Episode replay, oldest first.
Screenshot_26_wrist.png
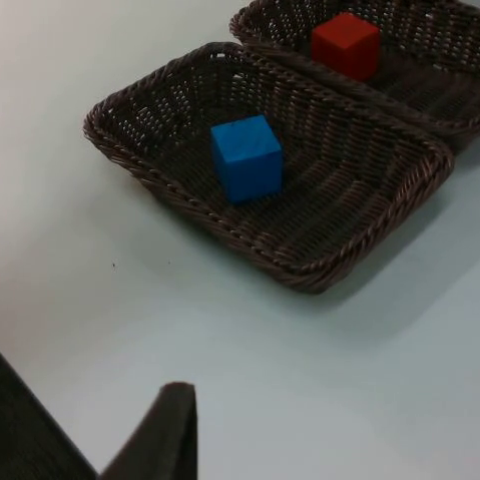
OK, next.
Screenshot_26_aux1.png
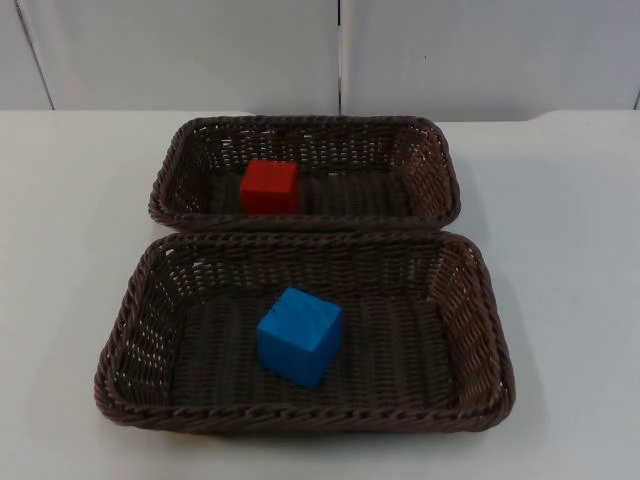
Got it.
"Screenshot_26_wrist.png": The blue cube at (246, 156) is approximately 6.1 cm in width.
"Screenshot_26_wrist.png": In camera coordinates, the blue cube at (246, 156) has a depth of 50.7 cm.
